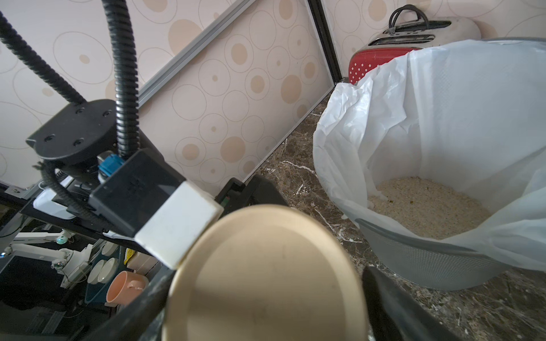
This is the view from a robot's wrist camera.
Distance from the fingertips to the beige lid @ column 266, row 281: 21 mm.
